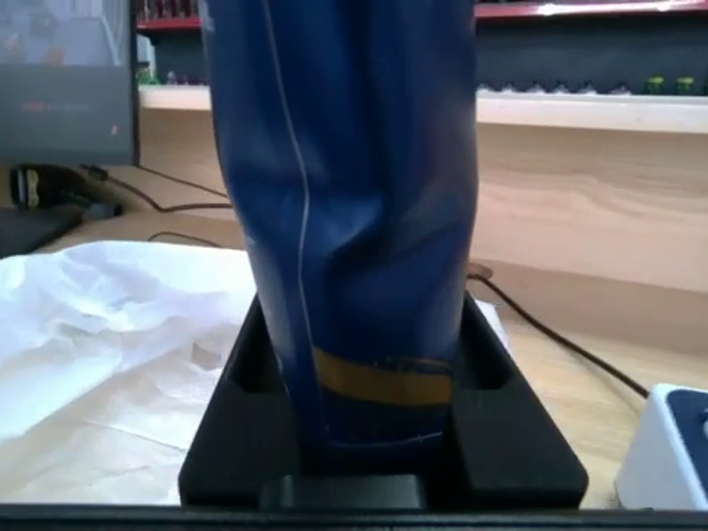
Q: Depth estimate for pixel (596, 267), please. I need it in centimetres.
A: 52.0
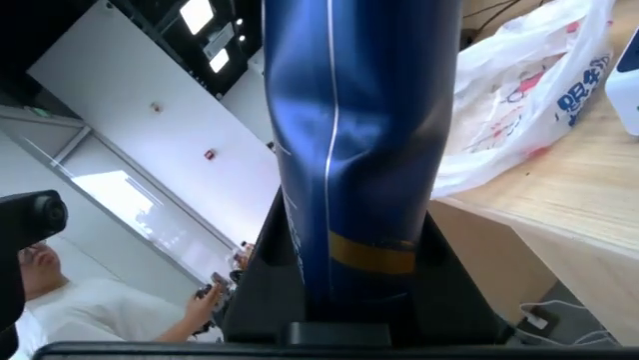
Q: Depth estimate for pixel (152, 73), please. I need it in centimetres.
A: 343.5
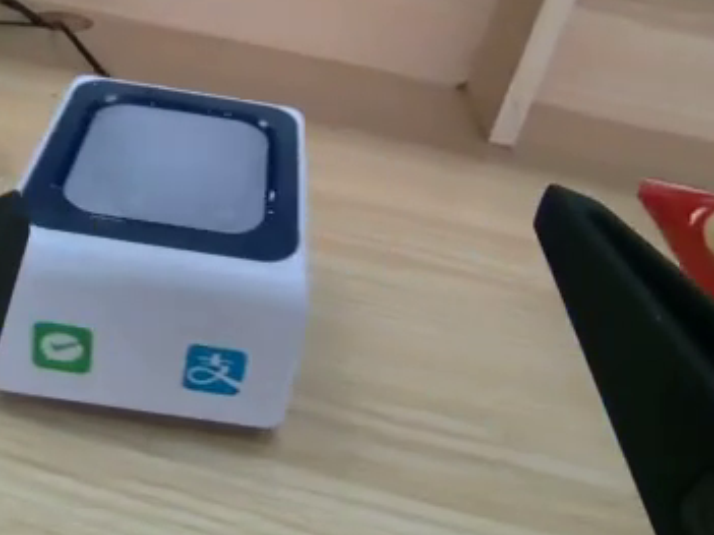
Q: Depth estimate for pixel (401, 269), please. I need it in centimetres.
A: 33.1
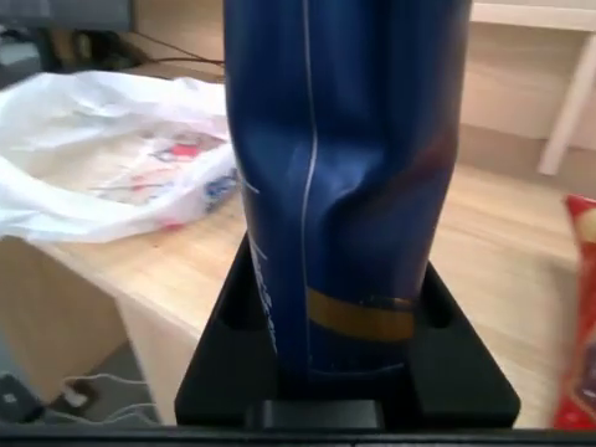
Q: Depth estimate for pixel (432, 329), please. I need it in centimetres.
A: 8.0
